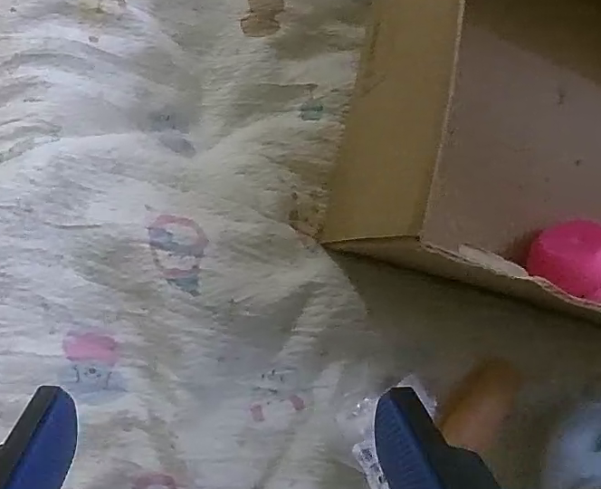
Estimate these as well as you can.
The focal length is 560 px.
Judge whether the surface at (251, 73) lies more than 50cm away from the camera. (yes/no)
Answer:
no
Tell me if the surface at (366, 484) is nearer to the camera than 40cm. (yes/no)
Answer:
yes
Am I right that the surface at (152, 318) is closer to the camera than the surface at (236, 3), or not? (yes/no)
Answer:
yes
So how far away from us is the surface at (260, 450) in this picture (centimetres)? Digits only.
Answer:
18.9
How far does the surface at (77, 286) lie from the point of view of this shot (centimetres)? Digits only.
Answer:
18.6
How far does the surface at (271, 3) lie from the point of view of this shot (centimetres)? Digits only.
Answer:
26.0
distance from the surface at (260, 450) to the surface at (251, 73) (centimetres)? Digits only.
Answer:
16.3
